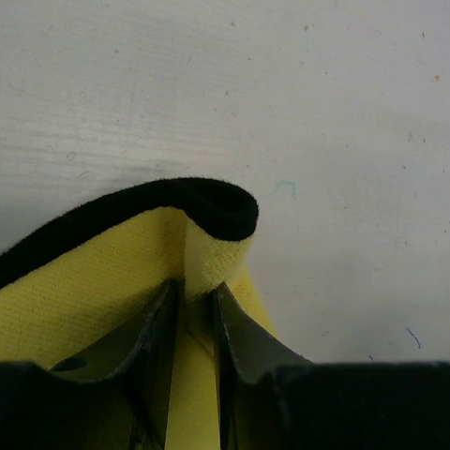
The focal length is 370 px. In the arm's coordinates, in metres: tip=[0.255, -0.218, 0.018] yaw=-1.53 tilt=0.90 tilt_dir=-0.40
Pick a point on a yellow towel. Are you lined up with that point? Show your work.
Yellow towel: at (76, 278)
Going straight down, the gripper lands at: (195, 288)
Offset right in the image ≈ -0.044 m
Offset up in the image ≈ 0.007 m
Image right, in the arm's axes = (cos(yaw), sin(yaw)) = (cos(-1.53), sin(-1.53)) = (0.041, -0.999)
Image up, in the arm's axes = (-sin(yaw), cos(yaw)) = (0.999, 0.041)
Move = offset right × image right + offset up × image up = -0.044 × (0.041, -0.999) + 0.007 × (0.999, 0.041) = (0.005, 0.044) m
New position = tip + move = (0.255, -0.218) + (0.005, 0.044) = (0.260, -0.174) m
Length of the move = √(0.005² + 0.044²) = 0.044 m
Lined up (within 0.02 m)? 0.044 ≥ 0.02, so no
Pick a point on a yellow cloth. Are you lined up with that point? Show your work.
Yellow cloth: at (50, 314)
Going straight down, the gripper lands at: (195, 288)
Offset right in the image ≈ -0.053 m
Offset up in the image ≈ -0.005 m
Image right, in the arm's axes = (cos(yaw), sin(yaw)) = (cos(-1.53), sin(-1.53)) = (0.041, -0.999)
Image up, in the arm's axes = (-sin(yaw), cos(yaw)) = (0.999, 0.041)
Move = offset right × image right + offset up × image up = -0.053 × (0.041, -0.999) + (-0.005) × (0.999, 0.041) = (-0.007, 0.053) m
New position = tip + move = (0.255, -0.218) + (-0.007, 0.053) = (0.248, -0.165) m
Length of the move = √((-0.007)² + 0.053²) = 0.053 m
Lined up (within 0.02 m)? 0.053 ≥ 0.02, so no
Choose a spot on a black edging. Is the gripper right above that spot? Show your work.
Black edging: at (220, 206)
Going straight down, the gripper lands at: (195, 288)
Offset right in the image ≈ 0.007 m
Offset up in the image ≈ 0.033 m
Image right, in the arm's axes = (cos(yaw), sin(yaw)) = (cos(-1.53), sin(-1.53)) = (0.041, -0.999)
Image up, in the arm's axes = (-sin(yaw), cos(yaw)) = (0.999, 0.041)
Move = offset right × image right + offset up × image up = 0.007 × (0.041, -0.999) + 0.033 × (0.999, 0.041) = (0.033, -0.006) m
New position = tip + move = (0.255, -0.218) + (0.033, -0.006) = (0.288, -0.224) m
Length of the move = √(0.033² + (-0.006)²) = 0.034 m
Lined up (within 0.02 m)? 0.034 ≥ 0.02, so no
